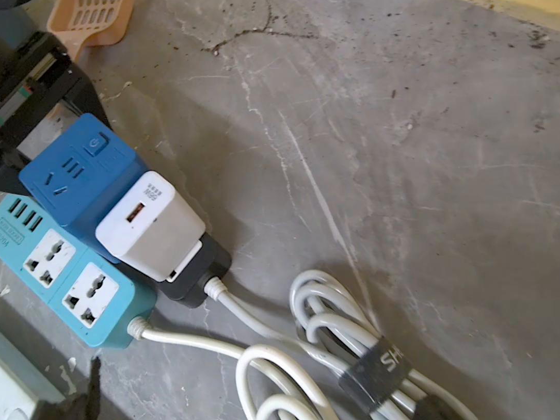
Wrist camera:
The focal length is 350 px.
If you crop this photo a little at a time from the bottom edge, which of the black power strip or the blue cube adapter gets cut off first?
the black power strip
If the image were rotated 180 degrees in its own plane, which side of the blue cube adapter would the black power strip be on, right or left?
left
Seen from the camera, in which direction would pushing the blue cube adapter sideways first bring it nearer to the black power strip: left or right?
right
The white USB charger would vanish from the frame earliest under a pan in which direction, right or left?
right
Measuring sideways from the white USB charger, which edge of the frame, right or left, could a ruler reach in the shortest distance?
left
